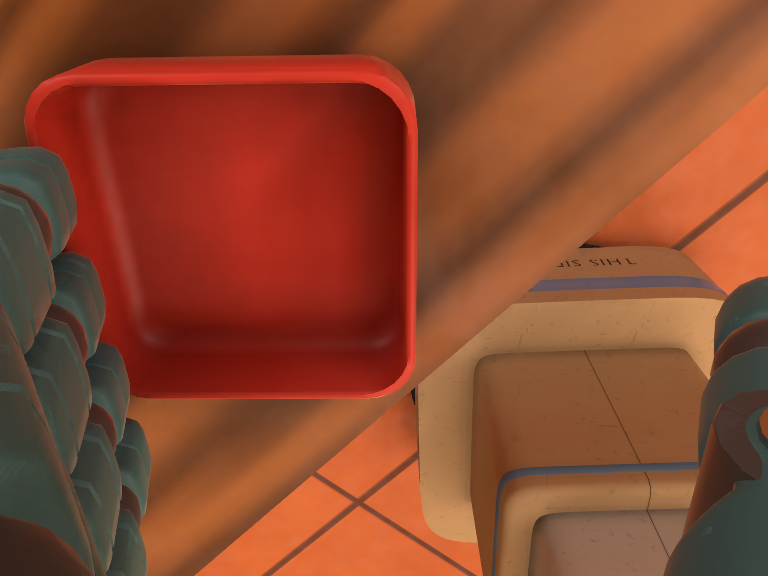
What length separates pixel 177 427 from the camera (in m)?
0.241

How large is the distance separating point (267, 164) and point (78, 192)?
0.053 meters

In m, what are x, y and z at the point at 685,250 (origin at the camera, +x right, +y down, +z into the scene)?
(0.522, -0.065, 1.088)

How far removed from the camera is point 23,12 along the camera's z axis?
0.560 ft

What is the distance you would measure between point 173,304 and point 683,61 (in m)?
0.173

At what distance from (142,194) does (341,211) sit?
61 millimetres

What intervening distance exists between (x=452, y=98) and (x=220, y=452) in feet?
0.524

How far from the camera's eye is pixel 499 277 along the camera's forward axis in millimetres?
210

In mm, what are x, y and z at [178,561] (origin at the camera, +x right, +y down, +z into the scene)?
(-91, 121, 277)

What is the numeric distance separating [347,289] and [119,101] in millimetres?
87

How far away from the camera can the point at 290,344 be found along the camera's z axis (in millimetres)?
215

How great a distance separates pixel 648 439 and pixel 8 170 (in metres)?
0.787

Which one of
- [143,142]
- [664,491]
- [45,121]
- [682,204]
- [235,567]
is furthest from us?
[235,567]

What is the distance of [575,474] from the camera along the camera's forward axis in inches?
28.71

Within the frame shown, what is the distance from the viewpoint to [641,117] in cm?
18.4

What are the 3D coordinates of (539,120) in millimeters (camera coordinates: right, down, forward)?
(46, -49, 185)

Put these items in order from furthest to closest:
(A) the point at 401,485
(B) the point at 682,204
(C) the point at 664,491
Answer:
(A) the point at 401,485 → (B) the point at 682,204 → (C) the point at 664,491

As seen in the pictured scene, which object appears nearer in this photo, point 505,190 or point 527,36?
point 527,36

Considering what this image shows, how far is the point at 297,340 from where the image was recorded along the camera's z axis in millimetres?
215

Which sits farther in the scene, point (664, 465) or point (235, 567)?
point (235, 567)

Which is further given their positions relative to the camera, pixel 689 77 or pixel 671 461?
pixel 671 461

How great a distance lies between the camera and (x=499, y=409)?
2.765 feet

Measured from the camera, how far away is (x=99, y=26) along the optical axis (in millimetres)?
172
